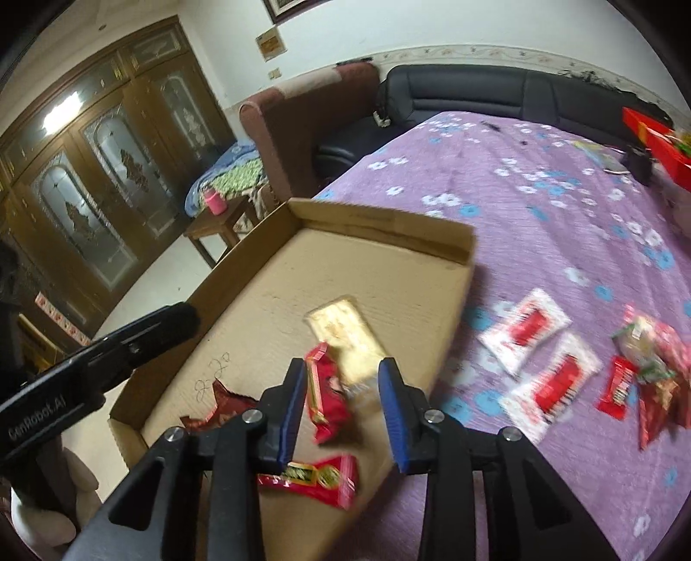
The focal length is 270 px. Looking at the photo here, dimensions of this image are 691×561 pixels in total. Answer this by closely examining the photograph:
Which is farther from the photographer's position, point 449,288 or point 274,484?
point 449,288

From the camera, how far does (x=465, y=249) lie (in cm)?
20.2

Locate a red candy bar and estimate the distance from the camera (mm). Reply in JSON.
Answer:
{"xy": [326, 397], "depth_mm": 148}

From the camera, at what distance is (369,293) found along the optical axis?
218mm

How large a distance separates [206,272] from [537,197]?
2037 mm

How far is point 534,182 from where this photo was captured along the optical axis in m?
0.260

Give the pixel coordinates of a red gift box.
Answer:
(656, 143)

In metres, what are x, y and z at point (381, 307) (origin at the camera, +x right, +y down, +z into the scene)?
(0.032, 0.008, 0.206)

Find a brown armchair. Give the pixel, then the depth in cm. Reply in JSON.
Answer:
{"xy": [302, 130], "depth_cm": 113.0}

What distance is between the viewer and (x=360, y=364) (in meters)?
0.169

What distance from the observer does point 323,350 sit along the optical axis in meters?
0.169

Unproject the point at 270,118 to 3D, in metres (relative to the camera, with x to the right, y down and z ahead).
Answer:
(-0.323, -0.814, 0.979)

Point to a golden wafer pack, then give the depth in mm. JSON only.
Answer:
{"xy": [350, 341], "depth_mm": 181}

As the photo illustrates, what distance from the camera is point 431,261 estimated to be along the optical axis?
0.738ft

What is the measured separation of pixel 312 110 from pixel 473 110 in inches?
32.80

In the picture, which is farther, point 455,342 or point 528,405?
point 455,342

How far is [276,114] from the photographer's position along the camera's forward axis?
3.238 ft

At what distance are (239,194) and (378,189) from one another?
1.484 metres

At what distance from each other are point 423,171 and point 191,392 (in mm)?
381

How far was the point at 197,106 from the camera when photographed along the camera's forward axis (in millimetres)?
2093

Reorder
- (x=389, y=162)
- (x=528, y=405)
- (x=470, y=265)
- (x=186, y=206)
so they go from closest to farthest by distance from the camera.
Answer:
(x=528, y=405)
(x=470, y=265)
(x=389, y=162)
(x=186, y=206)

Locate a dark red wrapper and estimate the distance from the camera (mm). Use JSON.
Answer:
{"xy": [223, 404], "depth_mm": 153}

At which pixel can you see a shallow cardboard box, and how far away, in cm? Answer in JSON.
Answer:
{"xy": [380, 225], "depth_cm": 24.1}
